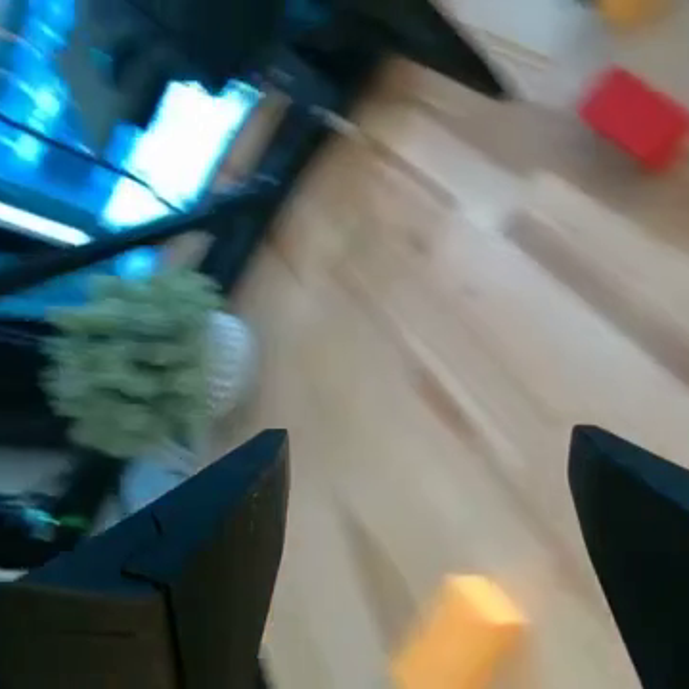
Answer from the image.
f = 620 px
(1) In a mirror-image copy of this picture, where would the orange block at (x=469, y=632) be relative to the red cube at (x=630, y=113): left or right?
A. right
B. left
Solution: A
(2) A robot computes the horizontal offset from the red cube at (x=630, y=113) to the orange block at (x=469, y=632) in image pixels, with x increasing rightward. Is that offset positive or negative?
A. positive
B. negative
Solution: B
(3) If you crop this photo a little at a time from the bottom edge, which of the orange block at (x=469, y=632) or the red cube at (x=630, y=113) gets cut off first?
A. the red cube
B. the orange block
Solution: B
